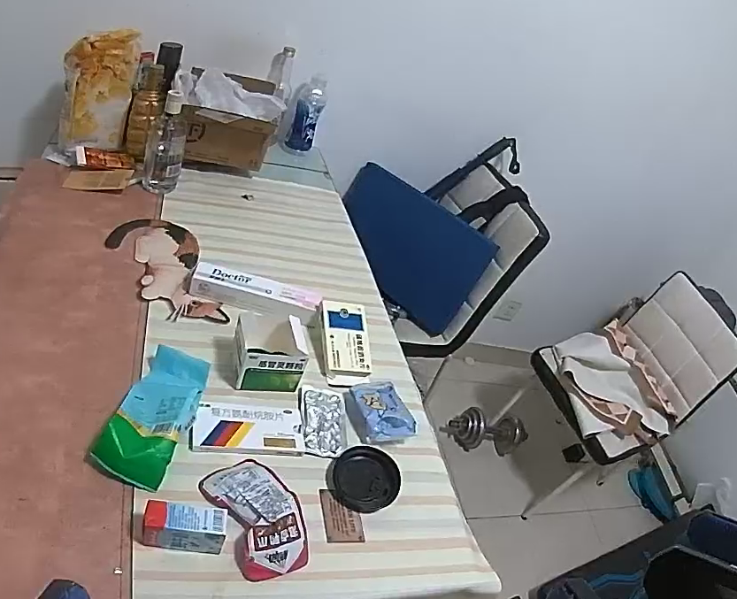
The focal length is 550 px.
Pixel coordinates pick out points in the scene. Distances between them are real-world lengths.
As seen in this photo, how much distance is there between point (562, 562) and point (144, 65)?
1885mm

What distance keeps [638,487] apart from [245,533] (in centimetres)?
204.5

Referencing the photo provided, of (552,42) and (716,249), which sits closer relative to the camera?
(552,42)

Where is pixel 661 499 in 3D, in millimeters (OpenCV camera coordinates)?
(1268, 769, 1952)

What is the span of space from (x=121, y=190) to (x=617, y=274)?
1829mm

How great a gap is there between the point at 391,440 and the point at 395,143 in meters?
1.003

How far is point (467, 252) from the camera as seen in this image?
1401 millimetres

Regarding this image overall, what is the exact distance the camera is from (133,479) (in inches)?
21.30

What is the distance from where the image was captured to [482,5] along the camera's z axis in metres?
1.250

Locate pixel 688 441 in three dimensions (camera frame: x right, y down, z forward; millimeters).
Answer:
(1425, 539, 2034)

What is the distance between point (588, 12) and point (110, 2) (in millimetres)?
1211

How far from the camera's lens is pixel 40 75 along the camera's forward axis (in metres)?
1.092

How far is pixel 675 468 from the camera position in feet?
6.712

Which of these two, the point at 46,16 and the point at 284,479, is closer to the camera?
the point at 284,479

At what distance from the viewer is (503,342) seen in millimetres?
2230

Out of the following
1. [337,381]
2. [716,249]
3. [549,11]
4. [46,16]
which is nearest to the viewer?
[337,381]

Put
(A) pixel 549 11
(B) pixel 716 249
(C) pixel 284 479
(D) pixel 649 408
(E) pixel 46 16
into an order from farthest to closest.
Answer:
(B) pixel 716 249, (D) pixel 649 408, (A) pixel 549 11, (E) pixel 46 16, (C) pixel 284 479

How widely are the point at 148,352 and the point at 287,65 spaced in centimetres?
87.1

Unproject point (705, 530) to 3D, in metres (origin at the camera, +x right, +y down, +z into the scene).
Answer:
(0.154, 0.092, 0.193)

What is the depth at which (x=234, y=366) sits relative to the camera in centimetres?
74.6

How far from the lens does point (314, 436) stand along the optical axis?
69.7 cm

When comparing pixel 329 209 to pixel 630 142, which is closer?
pixel 329 209

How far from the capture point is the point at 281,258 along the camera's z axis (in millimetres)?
987
